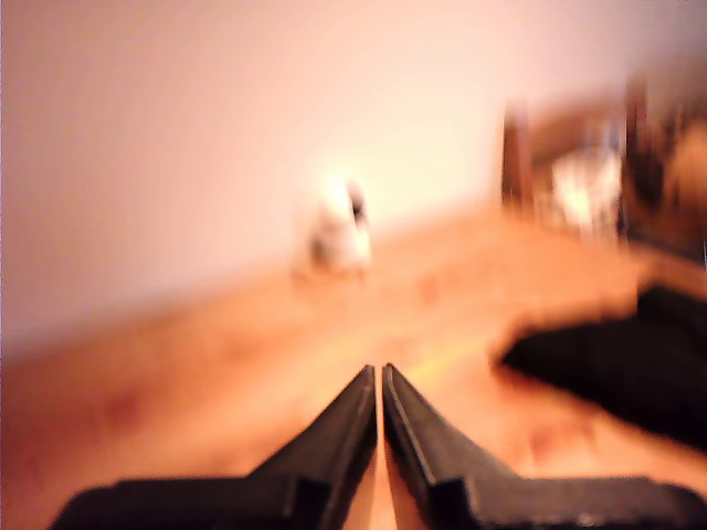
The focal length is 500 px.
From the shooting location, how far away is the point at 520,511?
0.173ft

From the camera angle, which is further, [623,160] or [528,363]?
[623,160]

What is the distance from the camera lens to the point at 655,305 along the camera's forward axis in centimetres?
52.9

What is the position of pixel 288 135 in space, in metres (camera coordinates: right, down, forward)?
(-0.115, -0.208, 0.744)

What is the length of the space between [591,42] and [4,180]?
0.992 metres

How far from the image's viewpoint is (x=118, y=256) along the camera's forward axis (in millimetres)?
695

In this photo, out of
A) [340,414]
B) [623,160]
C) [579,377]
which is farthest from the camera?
[623,160]

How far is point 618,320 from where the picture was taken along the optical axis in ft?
1.820

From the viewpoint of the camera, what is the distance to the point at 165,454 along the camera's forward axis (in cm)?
48.0

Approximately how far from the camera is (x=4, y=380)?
60.4cm

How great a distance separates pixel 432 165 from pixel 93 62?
1.772ft

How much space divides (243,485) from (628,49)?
1193 mm

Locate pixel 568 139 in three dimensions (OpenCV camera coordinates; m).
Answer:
(0.410, -0.275, 1.020)

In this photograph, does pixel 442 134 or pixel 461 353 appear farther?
pixel 442 134

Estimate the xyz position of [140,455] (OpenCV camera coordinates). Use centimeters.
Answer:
(-21.6, 17.4, 48.1)

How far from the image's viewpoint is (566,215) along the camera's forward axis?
896 millimetres

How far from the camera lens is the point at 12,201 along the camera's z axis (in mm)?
604

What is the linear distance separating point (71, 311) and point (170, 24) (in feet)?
1.324

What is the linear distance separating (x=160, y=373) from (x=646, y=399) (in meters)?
0.513

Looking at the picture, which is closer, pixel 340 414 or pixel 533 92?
pixel 340 414

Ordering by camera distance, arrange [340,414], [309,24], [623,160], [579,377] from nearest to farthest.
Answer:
[340,414]
[579,377]
[309,24]
[623,160]

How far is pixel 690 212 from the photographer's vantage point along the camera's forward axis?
0.830 meters

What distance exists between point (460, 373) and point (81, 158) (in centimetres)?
52.6
